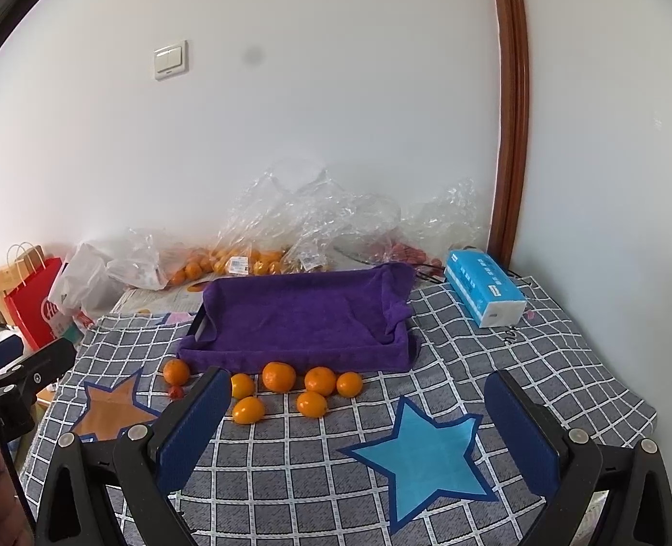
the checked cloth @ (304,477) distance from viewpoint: 0.250 metres.
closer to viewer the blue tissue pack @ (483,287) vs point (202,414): Point (202,414).
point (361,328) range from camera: 0.446 metres.
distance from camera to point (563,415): 0.258 metres.
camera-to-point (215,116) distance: 0.560 metres.
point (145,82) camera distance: 0.491 metres.
